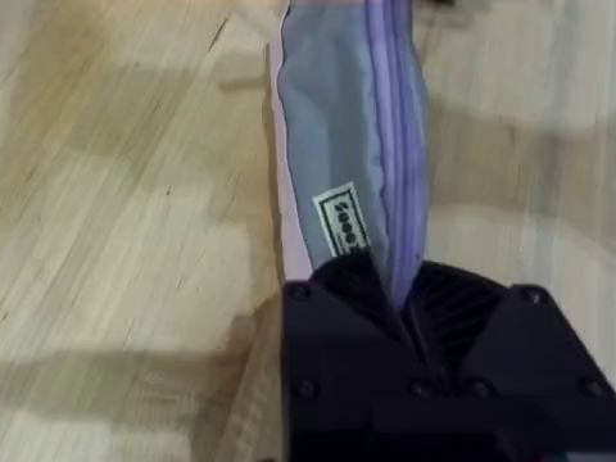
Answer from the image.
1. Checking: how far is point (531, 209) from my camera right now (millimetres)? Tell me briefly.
It's about 319 mm away.
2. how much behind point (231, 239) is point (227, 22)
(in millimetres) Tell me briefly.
About 51 mm further away.
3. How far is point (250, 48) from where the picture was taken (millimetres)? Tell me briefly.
Its depth is about 304 mm.
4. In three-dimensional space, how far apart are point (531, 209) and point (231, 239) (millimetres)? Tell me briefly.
Roughly 200 mm.
